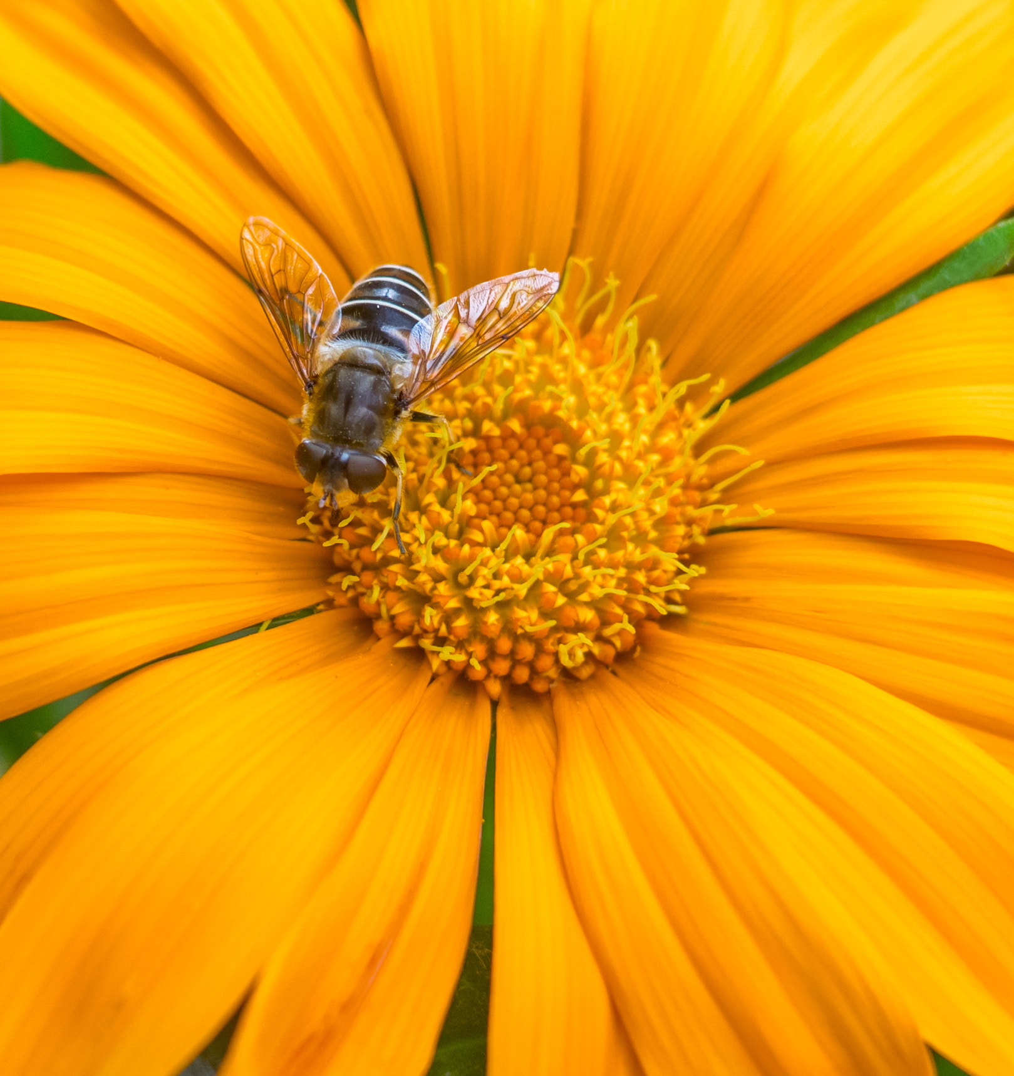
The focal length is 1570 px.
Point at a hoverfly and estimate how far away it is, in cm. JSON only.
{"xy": [376, 352], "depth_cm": 7.2}
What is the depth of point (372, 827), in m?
0.060
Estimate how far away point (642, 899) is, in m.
0.058
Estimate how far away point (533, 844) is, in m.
0.061
